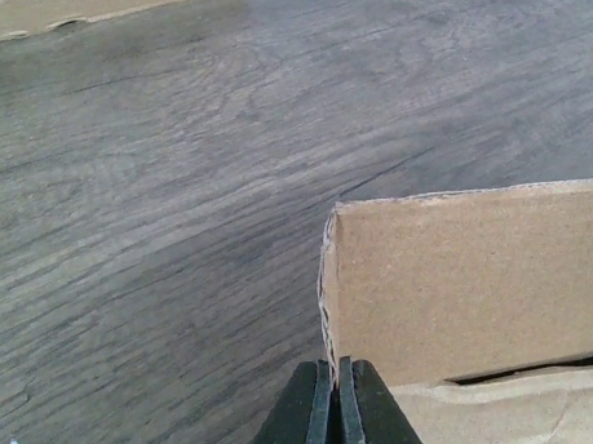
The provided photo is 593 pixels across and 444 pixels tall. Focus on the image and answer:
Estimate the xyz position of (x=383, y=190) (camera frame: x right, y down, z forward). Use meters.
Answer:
(0.051, -0.019, 0.295)

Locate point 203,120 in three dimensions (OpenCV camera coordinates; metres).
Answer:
(-0.056, -0.062, 0.310)

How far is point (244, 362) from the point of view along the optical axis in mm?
234

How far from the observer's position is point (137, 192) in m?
0.278

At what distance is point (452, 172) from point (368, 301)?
220 millimetres

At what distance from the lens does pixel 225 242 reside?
0.266m

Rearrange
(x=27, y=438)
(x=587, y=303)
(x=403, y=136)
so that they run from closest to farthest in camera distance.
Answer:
(x=587, y=303), (x=27, y=438), (x=403, y=136)

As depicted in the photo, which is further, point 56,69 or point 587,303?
point 56,69

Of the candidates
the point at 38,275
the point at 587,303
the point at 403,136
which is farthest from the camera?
the point at 403,136

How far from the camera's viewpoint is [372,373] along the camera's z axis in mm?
85

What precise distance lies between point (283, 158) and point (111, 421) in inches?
6.39

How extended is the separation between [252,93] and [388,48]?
11.4cm

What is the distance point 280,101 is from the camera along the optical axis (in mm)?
325

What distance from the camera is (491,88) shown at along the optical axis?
1.162ft

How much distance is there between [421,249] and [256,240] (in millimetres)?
172

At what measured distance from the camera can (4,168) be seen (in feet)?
0.911

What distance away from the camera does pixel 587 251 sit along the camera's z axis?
0.112 m

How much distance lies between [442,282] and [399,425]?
0.160 ft

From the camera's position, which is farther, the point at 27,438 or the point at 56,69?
the point at 56,69

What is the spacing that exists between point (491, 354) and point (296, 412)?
7.8 centimetres

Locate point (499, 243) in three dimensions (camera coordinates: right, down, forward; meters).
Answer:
(0.044, 0.005, 0.106)

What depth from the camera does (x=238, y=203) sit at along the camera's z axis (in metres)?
0.280

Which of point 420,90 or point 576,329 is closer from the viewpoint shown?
point 576,329
